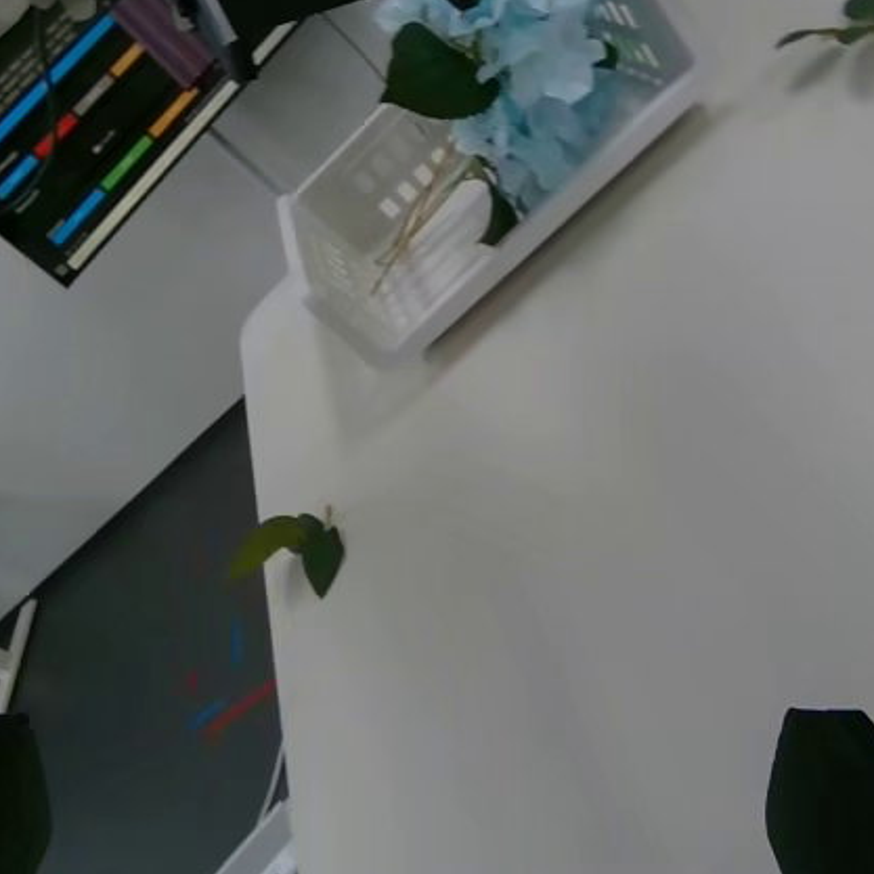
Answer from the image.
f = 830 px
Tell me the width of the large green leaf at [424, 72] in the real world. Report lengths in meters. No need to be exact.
0.05

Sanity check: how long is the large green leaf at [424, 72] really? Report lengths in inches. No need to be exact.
3

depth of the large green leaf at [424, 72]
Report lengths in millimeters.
594

